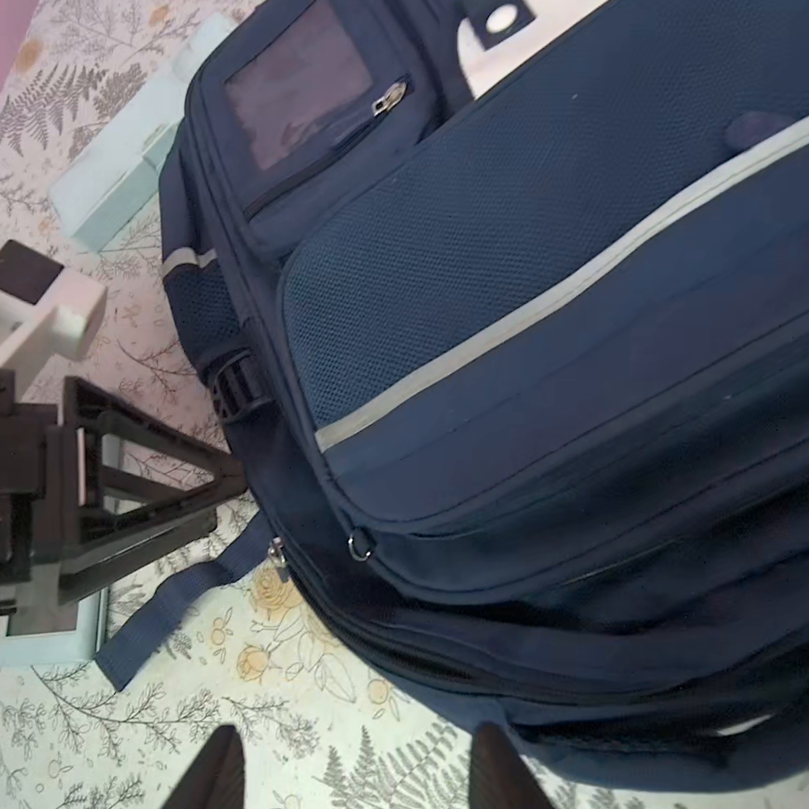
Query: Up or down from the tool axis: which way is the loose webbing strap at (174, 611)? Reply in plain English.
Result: In gripper coordinates, pointing straight at the loose webbing strap at (174, 611) requires the gripper to move down.
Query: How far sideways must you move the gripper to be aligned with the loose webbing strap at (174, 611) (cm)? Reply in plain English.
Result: With respect to the gripper tips, the lateral displacement of the loose webbing strap at (174, 611) is 9.9 centimetres to the left.
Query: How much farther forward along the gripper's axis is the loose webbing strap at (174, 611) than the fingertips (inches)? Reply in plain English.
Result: For the fingertips to be even with the loose webbing strap at (174, 611), the arm must advance 7.0 inches.
